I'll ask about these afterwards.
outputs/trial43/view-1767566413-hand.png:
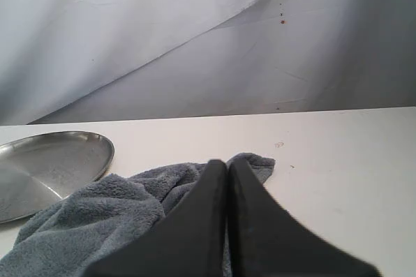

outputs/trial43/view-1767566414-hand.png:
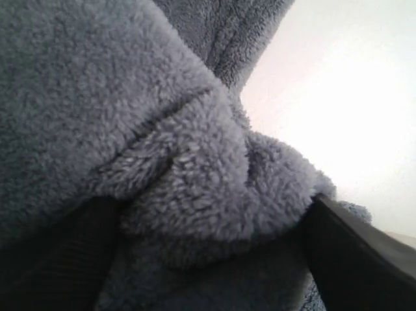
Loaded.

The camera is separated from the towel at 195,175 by 4 inches.
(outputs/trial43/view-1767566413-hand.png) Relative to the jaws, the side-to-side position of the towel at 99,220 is 4 inches left.
